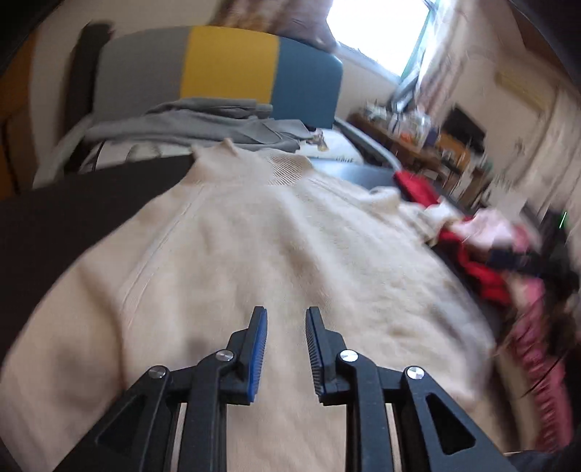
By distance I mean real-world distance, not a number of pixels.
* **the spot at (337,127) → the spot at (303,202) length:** 93.7 centimeters
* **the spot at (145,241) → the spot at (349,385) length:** 23.4 centimeters
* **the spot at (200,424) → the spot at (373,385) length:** 5.6 centimeters
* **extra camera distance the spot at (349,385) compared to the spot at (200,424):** 2.2 centimeters
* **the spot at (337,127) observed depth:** 101.7 centimeters
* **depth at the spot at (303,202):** 32.6 centimeters
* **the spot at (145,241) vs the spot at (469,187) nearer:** the spot at (145,241)
